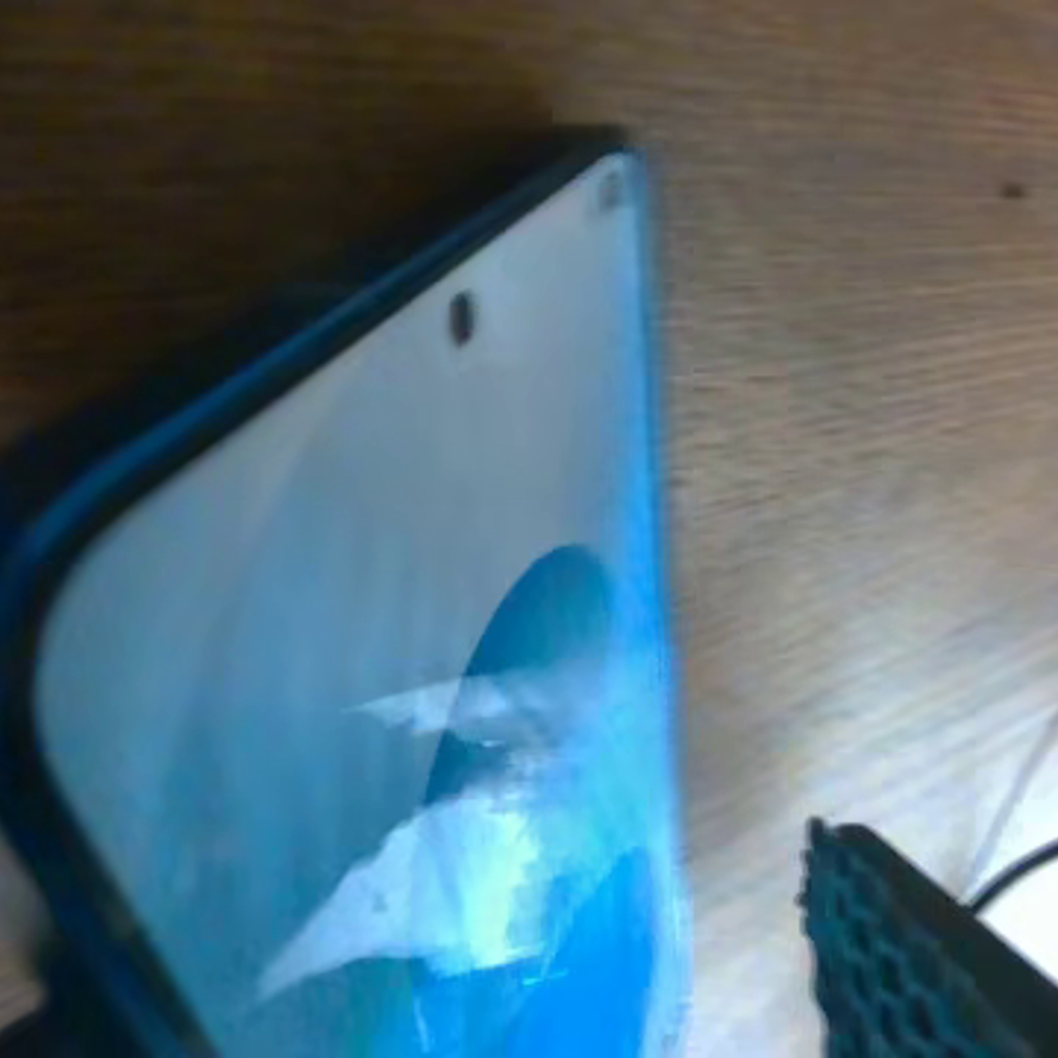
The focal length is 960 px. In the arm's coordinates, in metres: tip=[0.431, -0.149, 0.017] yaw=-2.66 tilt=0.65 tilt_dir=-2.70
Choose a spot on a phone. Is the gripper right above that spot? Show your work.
Phone: pixel (268, 689)
Going straight down, the gripper lands at: (531, 806)
Offset right in the image ≈ -0.025 m
Offset up in the image ≈ 0.029 m
Image right, in the arm's axes = (cos(yaw), sin(yaw)) = (cos(-2.66), sin(-2.66)) = (-0.886, -0.463)
Image up, in the arm's axes = (-sin(yaw), cos(yaw)) = (0.463, -0.886)
Move = offset right × image right + offset up × image up = -0.025 × (-0.886, -0.463) + 0.029 × (0.463, -0.886) = (0.036, -0.014) m
Goal = tip + move = (0.431, -0.149) + (0.036, -0.014) = (0.467, -0.163) m
Distance to move = √(0.036² + (-0.014)²) = 0.039 m
Lined up (within 0.02 m)? 0.039 ≥ 0.02, so no
